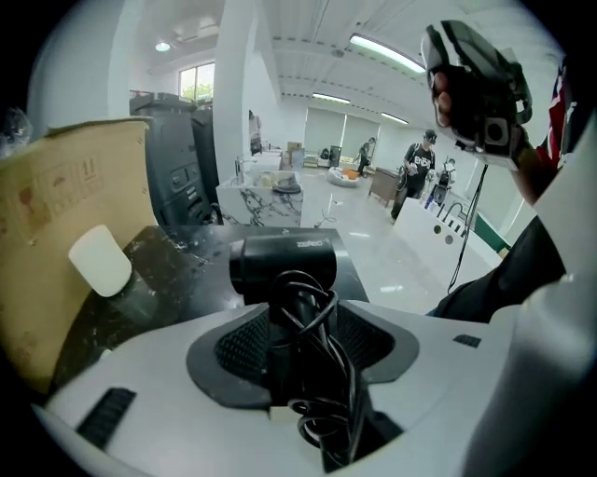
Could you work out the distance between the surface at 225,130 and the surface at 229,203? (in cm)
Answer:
62.0 cm
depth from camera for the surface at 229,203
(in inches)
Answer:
26.4 in
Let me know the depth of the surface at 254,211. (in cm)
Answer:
70.6 cm
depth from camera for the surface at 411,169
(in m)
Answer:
1.648 m
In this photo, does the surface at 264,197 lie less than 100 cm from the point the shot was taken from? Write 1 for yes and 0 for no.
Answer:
1
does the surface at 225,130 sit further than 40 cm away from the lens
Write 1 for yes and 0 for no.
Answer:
1
